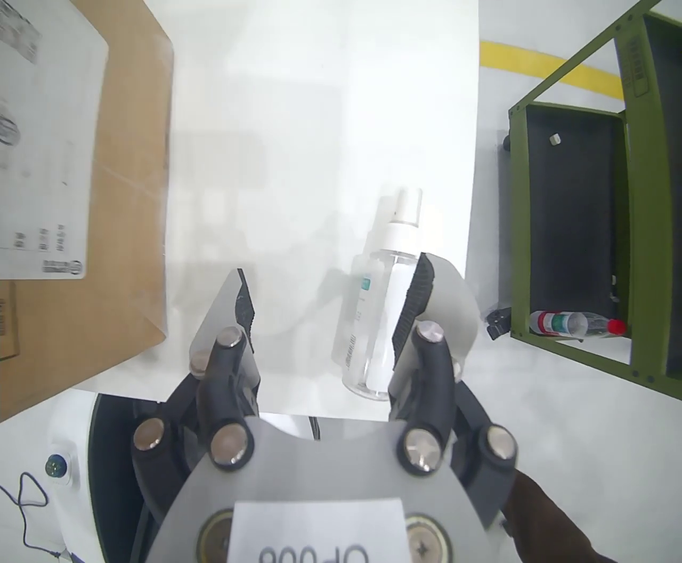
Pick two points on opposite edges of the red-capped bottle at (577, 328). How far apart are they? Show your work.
Physical span: about 7.0 cm
Opposite edges: (577, 339), (578, 311)
Span in pixels = sqrt((578 - 577)^2 + (339 - 311)^2) = 28 px
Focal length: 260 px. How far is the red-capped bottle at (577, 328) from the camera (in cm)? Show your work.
Depth = focal length * physical span / span in pixels = 260 * 7.0 / 28 = 65.0 cm
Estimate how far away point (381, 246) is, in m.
0.170
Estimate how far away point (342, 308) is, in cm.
20.3
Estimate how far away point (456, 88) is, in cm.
19.6
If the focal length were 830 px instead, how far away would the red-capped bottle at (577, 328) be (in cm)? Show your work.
Depth = focal length * physical span / span in pixels = 830 * 7.0 / 28 = 207.5 cm
